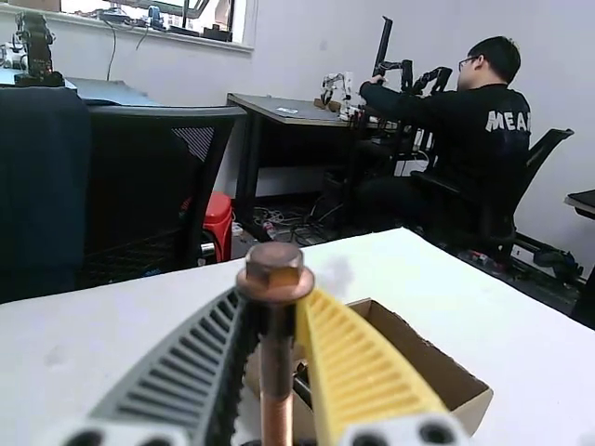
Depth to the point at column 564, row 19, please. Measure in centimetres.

210.8 centimetres.

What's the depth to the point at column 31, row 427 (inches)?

12.2 inches.

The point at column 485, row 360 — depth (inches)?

18.0 inches.

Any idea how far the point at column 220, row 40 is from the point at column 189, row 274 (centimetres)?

190.4 centimetres.

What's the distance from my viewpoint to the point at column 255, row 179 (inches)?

94.5 inches.

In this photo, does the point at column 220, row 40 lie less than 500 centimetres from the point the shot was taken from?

Yep.

